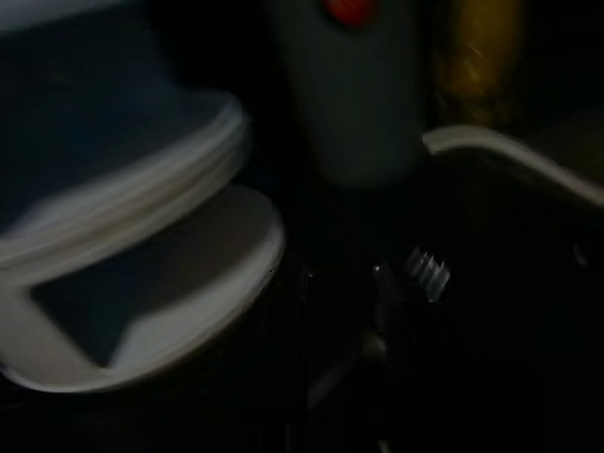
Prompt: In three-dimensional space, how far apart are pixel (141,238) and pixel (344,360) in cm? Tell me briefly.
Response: About 12.4 centimeters apart.

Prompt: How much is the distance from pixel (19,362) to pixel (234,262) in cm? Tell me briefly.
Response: ~14.4 centimeters

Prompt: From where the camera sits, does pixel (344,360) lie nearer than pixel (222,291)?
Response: Yes.

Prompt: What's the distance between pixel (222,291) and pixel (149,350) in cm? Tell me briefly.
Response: approx 6.0 centimeters

